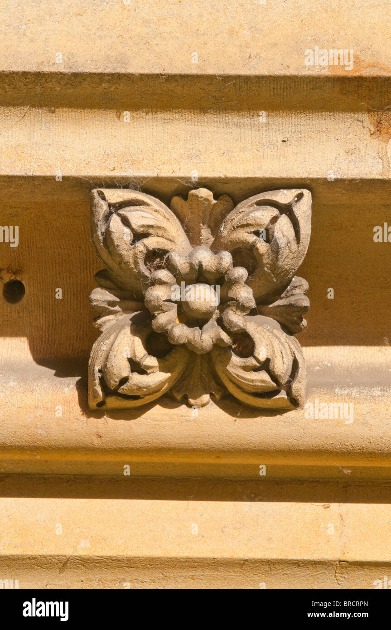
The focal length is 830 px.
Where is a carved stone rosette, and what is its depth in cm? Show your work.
Position in the image: (198, 298)
Edge pixels: (89, 368), (310, 230)
Span in the image = sqrt((310 - 89)**2 + (368 - 230)**2) = 261 px
Actual span ~ 21.2 cm
Depth = focal length * actual span / span in the image = 830 * 21.2 / 261 = 67.4 cm
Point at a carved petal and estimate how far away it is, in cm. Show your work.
Position in the image: (267, 239)
Edge pixels: (256, 301), (284, 190)
Span in the image = sqrt((284 - 256)**2 + (301 - 190)**2) = 114 px
Actual span ~ 9.2 cm
Depth = focal length * actual span / span in the image = 830 * 9.2 / 114 = 67.0 cm
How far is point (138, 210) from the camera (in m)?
0.67
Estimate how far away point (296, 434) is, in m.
0.70
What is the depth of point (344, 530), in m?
0.74
